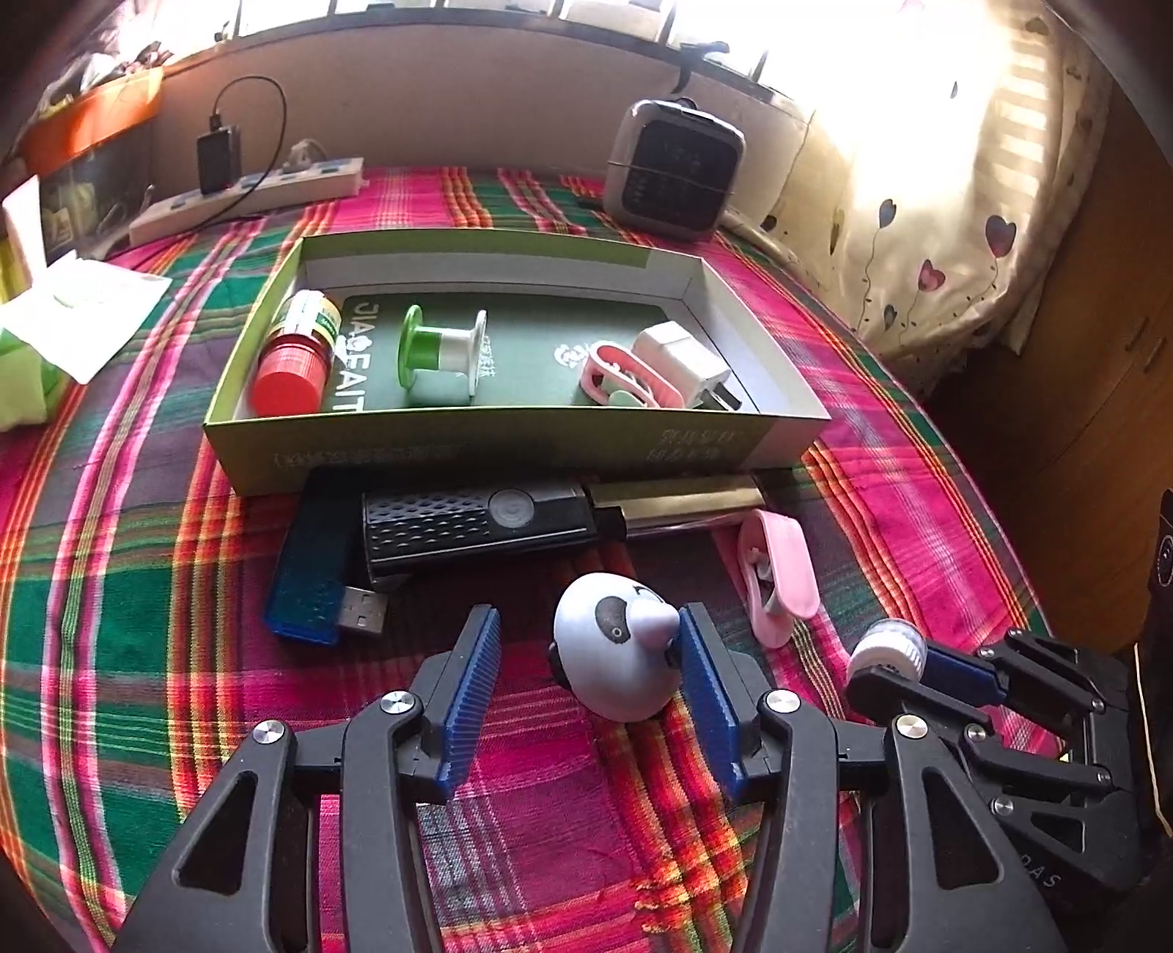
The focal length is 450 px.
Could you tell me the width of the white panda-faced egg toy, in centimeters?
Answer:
3.0 centimetres.
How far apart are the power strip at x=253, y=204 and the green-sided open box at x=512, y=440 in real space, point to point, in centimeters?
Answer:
39.5 centimetres.
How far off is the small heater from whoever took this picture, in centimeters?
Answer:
31.8 centimetres.
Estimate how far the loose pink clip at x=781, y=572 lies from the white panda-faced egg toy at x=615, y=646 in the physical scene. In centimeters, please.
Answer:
6.4 centimetres.
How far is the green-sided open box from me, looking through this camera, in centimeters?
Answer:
14.0 centimetres.
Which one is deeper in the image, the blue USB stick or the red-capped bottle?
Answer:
The red-capped bottle.
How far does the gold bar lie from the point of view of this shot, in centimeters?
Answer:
16.2 centimetres.
